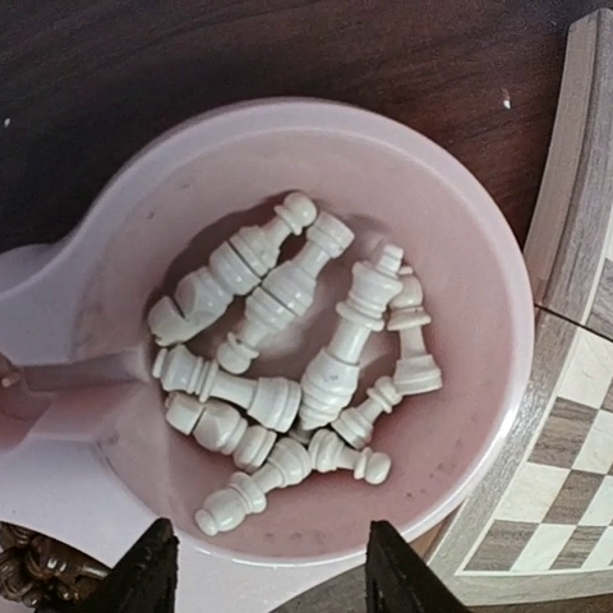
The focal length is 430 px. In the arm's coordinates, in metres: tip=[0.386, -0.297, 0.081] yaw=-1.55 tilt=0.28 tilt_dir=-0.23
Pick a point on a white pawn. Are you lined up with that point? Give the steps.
White pawn: at (240, 498)
Spot straight below the gripper: (263, 461)
Error right in the picture ≈ -0.007 m
Error up in the picture ≈ -0.007 m
Picture right, in the arm's axes = (cos(yaw), sin(yaw)) = (cos(-1.55), sin(-1.55)) = (0.021, -1.000)
Picture up, in the arm's axes = (-sin(yaw), cos(yaw)) = (1.000, 0.021)
Move = error right * picture right + error up * picture up = -0.007 * (0.021, -1.000) + (-0.007) * (1.000, 0.021) = (-0.007, 0.007) m
New position = tip + move = (0.386, -0.297) + (-0.007, 0.007) = (0.379, -0.290) m
Length of the move = sqrt((-0.007)^2 + 0.007^2) = 0.010 m
Lined up (within 0.02 m)? 0.010 < 0.02, so yes
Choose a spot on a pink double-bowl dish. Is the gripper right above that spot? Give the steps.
Pink double-bowl dish: at (82, 465)
Spot straight below the gripper: (263, 461)
Error right in the picture ≈ -0.052 m
Error up in the picture ≈ 0.009 m
Picture right, in the arm's axes = (cos(yaw), sin(yaw)) = (cos(-1.55), sin(-1.55)) = (0.021, -1.000)
Picture up, in the arm's axes = (-sin(yaw), cos(yaw)) = (1.000, 0.021)
Move = error right * picture right + error up * picture up = -0.052 * (0.021, -1.000) + 0.009 * (1.000, 0.021) = (0.008, 0.052) m
New position = tip + move = (0.386, -0.297) + (0.008, 0.052) = (0.394, -0.245) m
Length of the move = sqrt(0.008^2 + 0.052^2) = 0.053 m
Lined up (within 0.02 m)? 0.053 >= 0.02, so no
